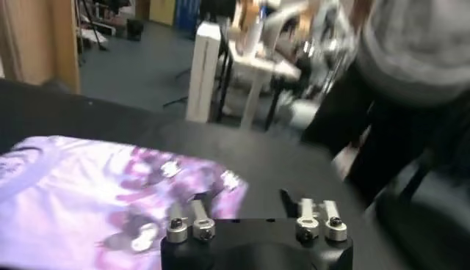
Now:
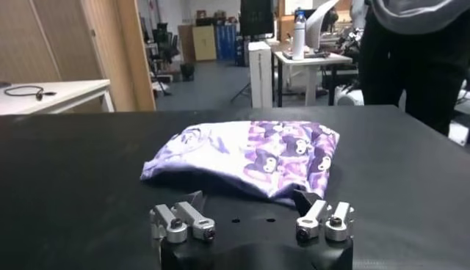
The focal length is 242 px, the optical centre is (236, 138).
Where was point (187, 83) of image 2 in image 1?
[131, 42]
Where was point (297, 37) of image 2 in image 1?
[252, 34]
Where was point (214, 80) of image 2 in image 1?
[163, 48]
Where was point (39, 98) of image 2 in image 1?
out of view
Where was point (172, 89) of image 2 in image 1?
[111, 45]
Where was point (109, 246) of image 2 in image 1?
out of view
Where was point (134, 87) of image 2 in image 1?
[53, 30]
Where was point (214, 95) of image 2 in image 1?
[158, 65]
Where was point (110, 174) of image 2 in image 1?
out of view
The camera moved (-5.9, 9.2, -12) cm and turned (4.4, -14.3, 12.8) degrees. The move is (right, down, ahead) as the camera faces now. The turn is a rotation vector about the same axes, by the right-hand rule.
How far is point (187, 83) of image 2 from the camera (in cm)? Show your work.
Match in image 1: (131, 42)
Lens distortion: small
Corrected for the turn = (131, 42) rotated by (-4.4, 14.3, -12.8) degrees = (184, 86)
Shift in x = 184 - 187 = -3 px, too small to triangulate
Depth ≈ 500.1 cm
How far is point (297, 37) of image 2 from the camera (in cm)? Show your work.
Match in image 1: (252, 34)
Lens distortion: small
Corrected for the turn = (252, 34) rotated by (-4.4, 14.3, -12.8) degrees = (291, 44)
Shift in y = 44 - 37 = 7 px, too small to triangulate
Depth ≈ 132.0 cm
